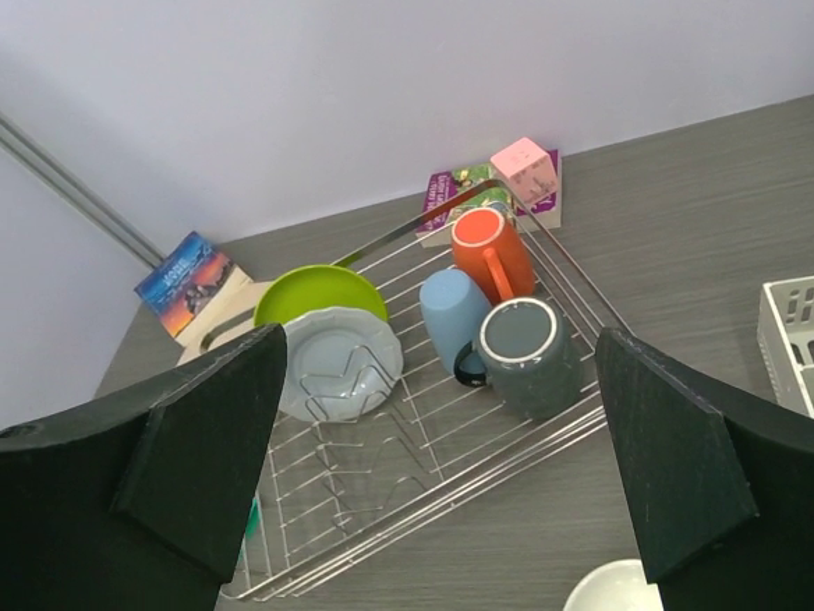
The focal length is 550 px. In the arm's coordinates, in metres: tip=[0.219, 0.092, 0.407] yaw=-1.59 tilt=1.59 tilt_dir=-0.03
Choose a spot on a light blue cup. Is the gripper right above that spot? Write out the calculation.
Light blue cup: pixel (456, 307)
Spot straight below the gripper: (635, 608)
Gap right in the picture ≈ -0.096 m
Gap up in the picture ≈ 0.231 m
Picture right, in the arm's axes = (cos(yaw), sin(yaw)) = (cos(-1.59), sin(-1.59)) = (-0.019, -1.000)
Picture up, in the arm's axes = (-sin(yaw), cos(yaw)) = (1.000, -0.019)
Move = gap right × picture right + gap up × picture up = -0.096 × (-0.019, -1.000) + 0.231 × (1.000, -0.019) = (0.233, 0.092) m
Goal = tip + move = (0.219, 0.092) + (0.233, 0.092) = (0.452, 0.184) m
Distance to move = √(0.233² + 0.092²) = 0.251 m
Lined up (within 0.02 m)? 0.251 ≥ 0.02, so no
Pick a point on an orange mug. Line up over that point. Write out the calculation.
Orange mug: pixel (491, 254)
Spot straight below the gripper: (635, 608)
Gap right in the picture ≈ -0.062 m
Gap up in the picture ≈ 0.293 m
Picture right, in the arm's axes = (cos(yaw), sin(yaw)) = (cos(-1.59), sin(-1.59)) = (-0.019, -1.000)
Picture up, in the arm's axes = (-sin(yaw), cos(yaw)) = (1.000, -0.019)
Move = gap right × picture right + gap up × picture up = -0.062 × (-0.019, -1.000) + 0.293 × (1.000, -0.019) = (0.294, 0.056) m
Goal = tip + move = (0.219, 0.092) + (0.294, 0.056) = (0.513, 0.148) m
Distance to move = √(0.294² + 0.056²) = 0.299 m
Lined up before moving (within 0.02 m)? 0.299 ≥ 0.02, so no
